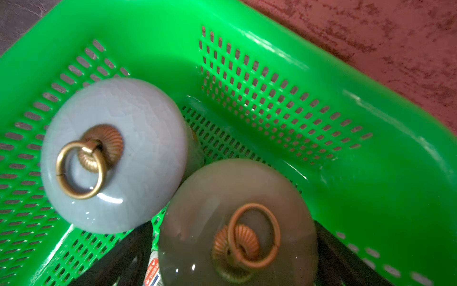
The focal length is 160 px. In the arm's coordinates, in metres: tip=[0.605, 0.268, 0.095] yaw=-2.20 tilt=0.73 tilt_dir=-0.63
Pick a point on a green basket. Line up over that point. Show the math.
Green basket: pixel (395, 173)
Going straight down, the gripper lands at: (226, 232)
Gap right in the picture ≈ 0.101 m
Gap up in the picture ≈ 0.033 m
Picture right, in the arm's axes = (cos(yaw), sin(yaw)) = (cos(-2.20), sin(-2.20)) = (-0.589, -0.808)
Picture up, in the arm's axes = (-sin(yaw), cos(yaw)) = (0.808, -0.589)
Move = gap right × picture right + gap up × picture up = 0.101 × (-0.589, -0.808) + 0.033 × (0.808, -0.589) = (-0.033, -0.101) m
Goal = tip + move = (0.605, 0.268) + (-0.033, -0.101) = (0.572, 0.167) m
Distance to move = √((-0.033)² + (-0.101)²) = 0.106 m
Already lined up (within 0.02 m)? 0.106 ≥ 0.02, so no
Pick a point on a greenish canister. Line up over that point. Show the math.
Greenish canister: pixel (237, 198)
Going straight down, the gripper lands at: (226, 232)
Gap right in the picture ≈ 0.004 m
Gap up in the picture ≈ 0.019 m
Picture right, in the arm's axes = (cos(yaw), sin(yaw)) = (cos(-2.20), sin(-2.20)) = (-0.589, -0.808)
Picture up, in the arm's axes = (-sin(yaw), cos(yaw)) = (0.808, -0.589)
Move = gap right × picture right + gap up × picture up = 0.004 × (-0.589, -0.808) + 0.019 × (0.808, -0.589) = (0.013, -0.014) m
Goal = tip + move = (0.605, 0.268) + (0.013, -0.014) = (0.618, 0.254) m
Distance to move = √(0.013² + (-0.014)²) = 0.019 m
Already lined up (within 0.02 m)? 0.019 < 0.02, so yes
